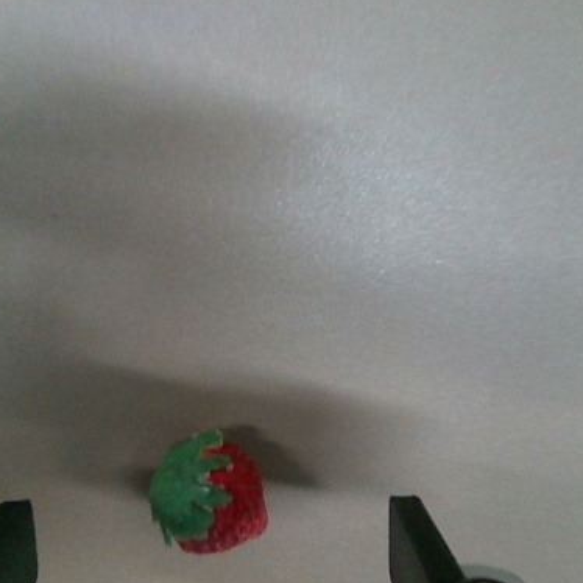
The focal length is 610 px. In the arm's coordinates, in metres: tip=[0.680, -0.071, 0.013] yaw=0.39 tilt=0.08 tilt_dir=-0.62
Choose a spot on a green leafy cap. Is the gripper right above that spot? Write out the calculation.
Green leafy cap: pixel (184, 498)
Spot straight below the gripper: (213, 513)
Error right in the image: about -0.007 m
Error up in the image: about 0.006 m
Image right, in the arm's axes = (cos(yaw), sin(yaw)) = (cos(0.39), sin(0.39)) = (0.925, 0.380)
Image up, in the arm's axes = (-sin(yaw), cos(yaw)) = (-0.380, 0.925)
Move = error right * image right + error up * image up = -0.007 * (0.925, 0.380) + 0.006 * (-0.380, 0.925) = (-0.009, 0.003) m
New position = tip + move = (0.680, -0.071) + (-0.009, 0.003) = (0.671, -0.068) m
Distance to move = sqrt((-0.009)^2 + 0.003^2) = 0.009 m
Lined up (within 0.02 m)? 0.009 < 0.02, so yes
